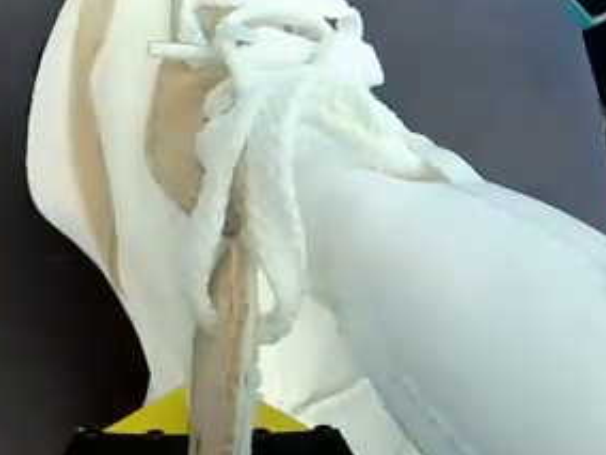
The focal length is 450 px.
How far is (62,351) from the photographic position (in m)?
0.175

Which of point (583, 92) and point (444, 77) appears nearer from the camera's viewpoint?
point (444, 77)

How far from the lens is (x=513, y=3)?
34.8 centimetres

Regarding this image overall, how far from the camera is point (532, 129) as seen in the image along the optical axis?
1.084 ft

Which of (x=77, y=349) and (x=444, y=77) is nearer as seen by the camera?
(x=77, y=349)

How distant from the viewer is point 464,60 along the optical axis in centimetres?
30.2

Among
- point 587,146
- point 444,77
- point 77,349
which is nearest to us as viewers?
point 77,349

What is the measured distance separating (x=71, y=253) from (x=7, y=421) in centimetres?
8.7

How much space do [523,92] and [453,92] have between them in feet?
0.302

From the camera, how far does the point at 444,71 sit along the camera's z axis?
290mm

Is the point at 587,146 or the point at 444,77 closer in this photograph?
the point at 444,77

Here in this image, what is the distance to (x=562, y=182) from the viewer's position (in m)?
0.343

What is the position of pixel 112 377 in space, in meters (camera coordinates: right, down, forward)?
(-0.084, 0.069, 0.184)

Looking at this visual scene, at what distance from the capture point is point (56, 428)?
17.0cm

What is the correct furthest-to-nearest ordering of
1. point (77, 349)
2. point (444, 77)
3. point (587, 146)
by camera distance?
point (587, 146) → point (444, 77) → point (77, 349)

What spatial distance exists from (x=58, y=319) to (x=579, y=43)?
0.531 meters

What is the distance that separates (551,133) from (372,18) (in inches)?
7.65

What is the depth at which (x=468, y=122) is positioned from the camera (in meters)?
0.294

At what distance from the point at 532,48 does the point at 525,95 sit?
0.059 meters

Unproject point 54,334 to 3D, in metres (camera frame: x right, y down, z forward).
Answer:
(-0.108, 0.049, 0.174)

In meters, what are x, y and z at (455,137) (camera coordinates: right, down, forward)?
(0.104, -0.058, 0.287)

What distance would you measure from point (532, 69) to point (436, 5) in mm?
115

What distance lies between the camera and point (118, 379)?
18.5 cm
